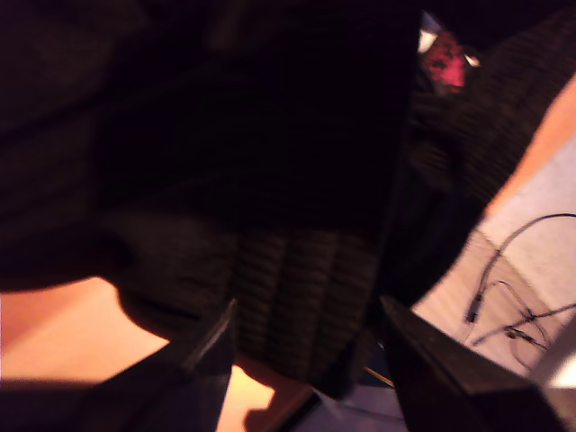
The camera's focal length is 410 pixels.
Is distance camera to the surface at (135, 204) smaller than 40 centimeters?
yep
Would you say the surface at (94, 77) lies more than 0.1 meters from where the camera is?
yep
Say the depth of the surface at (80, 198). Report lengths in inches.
roughly 6.5 inches
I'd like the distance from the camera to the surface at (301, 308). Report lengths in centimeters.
roughly 15.9 centimeters
